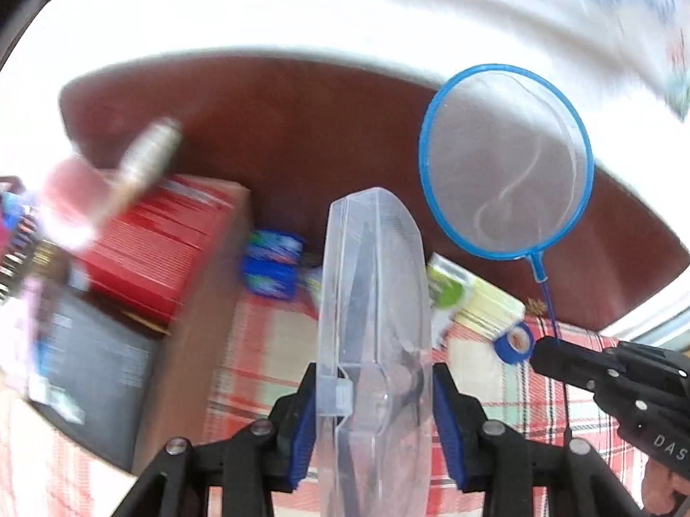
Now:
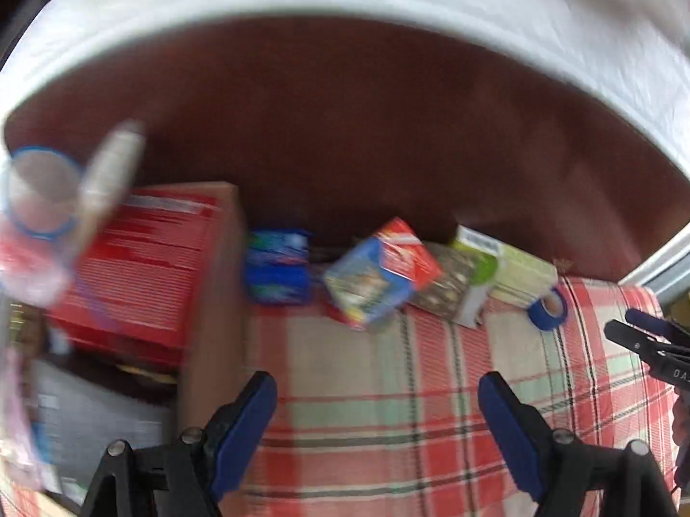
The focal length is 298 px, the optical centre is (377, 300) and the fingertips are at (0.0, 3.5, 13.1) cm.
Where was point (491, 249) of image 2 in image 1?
[460, 278]
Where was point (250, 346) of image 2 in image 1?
[235, 324]
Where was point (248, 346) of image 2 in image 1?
[234, 324]
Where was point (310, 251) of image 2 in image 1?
[302, 254]
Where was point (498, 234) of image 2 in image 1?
[471, 266]
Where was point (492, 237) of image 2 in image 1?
[464, 268]
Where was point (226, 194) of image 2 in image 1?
[239, 194]
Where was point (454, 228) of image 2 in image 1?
[430, 255]
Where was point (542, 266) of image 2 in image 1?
[509, 302]
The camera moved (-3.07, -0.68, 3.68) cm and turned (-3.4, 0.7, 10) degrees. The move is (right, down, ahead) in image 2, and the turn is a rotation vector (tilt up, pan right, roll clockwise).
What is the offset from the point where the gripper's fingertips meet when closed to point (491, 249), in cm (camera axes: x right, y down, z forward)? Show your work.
Same point in image 1: (460, 278)
Lens distortion: too large to triangulate
Estimated depth: about 27.0 cm
Right of the camera: about 11.0 cm
Down from the camera: about -4.9 cm
From the fingertips = (right, down, depth) - fingertips = (11.0, -4.9, 27.0) - (0.0, 3.5, 13.1) = (11.0, -8.4, 13.9) cm
If I closed now, would that point be between the fingertips? no
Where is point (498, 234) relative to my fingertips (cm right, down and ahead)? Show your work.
Same point in image 1: (471, 266)
Lens distortion: too large to triangulate
Estimated depth: about 29.8 cm
Right of the camera: about 13.0 cm
Down from the camera: about -7.1 cm
From the fingertips = (right, down, depth) - fingertips = (13.0, -7.1, 29.8) - (0.0, 3.5, 13.1) = (13.0, -10.6, 16.7) cm
If I closed now, would that point be between the fingertips? no
